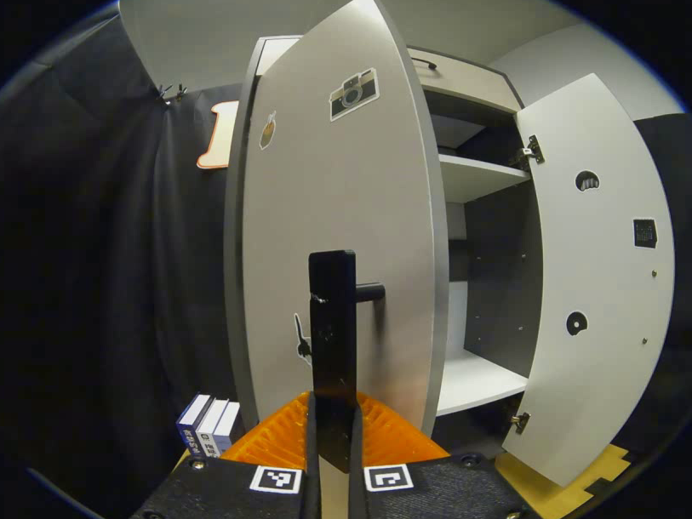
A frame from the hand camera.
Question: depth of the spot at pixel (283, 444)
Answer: Roughly 8.1 cm from the viewpoint.

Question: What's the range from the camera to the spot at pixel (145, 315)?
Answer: The depth is 57.2 cm.

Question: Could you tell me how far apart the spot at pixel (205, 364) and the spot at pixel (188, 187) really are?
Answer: Best guess: 52.0 cm.

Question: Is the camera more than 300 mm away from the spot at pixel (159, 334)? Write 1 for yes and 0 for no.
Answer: 1

